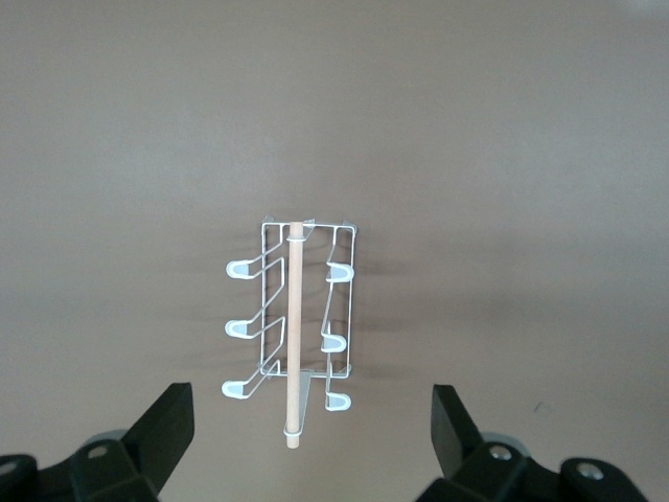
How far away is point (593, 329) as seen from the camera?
1.977 ft

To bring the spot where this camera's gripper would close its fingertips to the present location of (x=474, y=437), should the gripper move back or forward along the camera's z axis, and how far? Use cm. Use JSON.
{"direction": "back", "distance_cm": 4.8}

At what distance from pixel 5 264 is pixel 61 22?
0.354m

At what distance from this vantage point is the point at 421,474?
64.0 centimetres

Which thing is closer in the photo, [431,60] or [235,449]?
[431,60]

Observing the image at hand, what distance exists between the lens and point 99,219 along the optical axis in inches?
23.13

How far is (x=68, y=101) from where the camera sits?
565mm

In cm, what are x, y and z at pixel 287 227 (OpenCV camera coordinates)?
(-7.2, -4.0, 58.4)

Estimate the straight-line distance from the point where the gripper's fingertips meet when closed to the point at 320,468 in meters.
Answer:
0.551

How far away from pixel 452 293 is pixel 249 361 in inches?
12.67

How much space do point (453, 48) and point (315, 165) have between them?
0.808 ft

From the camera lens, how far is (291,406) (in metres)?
0.438

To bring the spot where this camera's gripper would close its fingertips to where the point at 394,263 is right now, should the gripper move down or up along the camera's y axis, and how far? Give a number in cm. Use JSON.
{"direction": "up", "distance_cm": 5.1}

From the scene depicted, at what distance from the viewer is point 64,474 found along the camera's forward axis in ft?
0.342

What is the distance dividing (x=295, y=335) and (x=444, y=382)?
30.3cm

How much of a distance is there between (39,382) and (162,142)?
42.1 cm

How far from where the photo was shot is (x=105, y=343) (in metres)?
0.615

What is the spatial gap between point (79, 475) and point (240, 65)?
0.561 meters

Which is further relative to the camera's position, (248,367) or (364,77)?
(248,367)

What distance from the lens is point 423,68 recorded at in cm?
55.3

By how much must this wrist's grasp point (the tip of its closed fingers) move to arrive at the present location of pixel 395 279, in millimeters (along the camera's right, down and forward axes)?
(95, -27, 431)

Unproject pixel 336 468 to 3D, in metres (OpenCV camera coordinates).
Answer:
(-0.003, 0.338, 0.641)

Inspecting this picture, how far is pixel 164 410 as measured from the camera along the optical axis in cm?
12.7

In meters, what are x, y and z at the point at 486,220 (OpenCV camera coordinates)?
(0.214, -0.051, 0.582)
